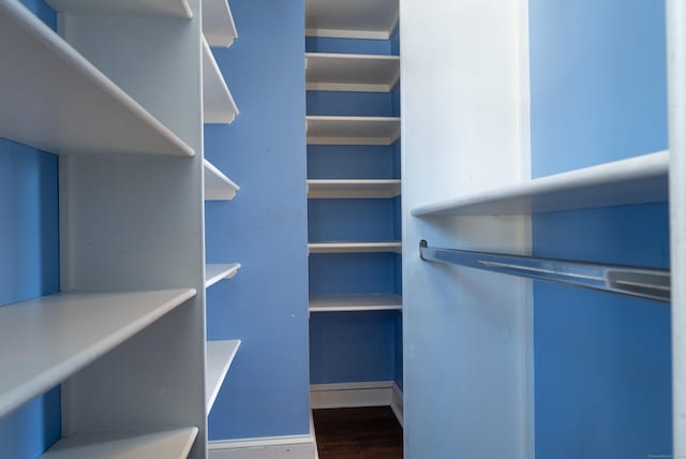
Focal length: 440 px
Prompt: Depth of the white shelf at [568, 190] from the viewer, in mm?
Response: 695

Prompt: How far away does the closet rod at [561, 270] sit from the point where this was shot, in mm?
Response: 807

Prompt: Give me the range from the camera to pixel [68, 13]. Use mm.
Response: 899

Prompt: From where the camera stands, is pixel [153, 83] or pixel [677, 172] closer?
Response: pixel [677, 172]

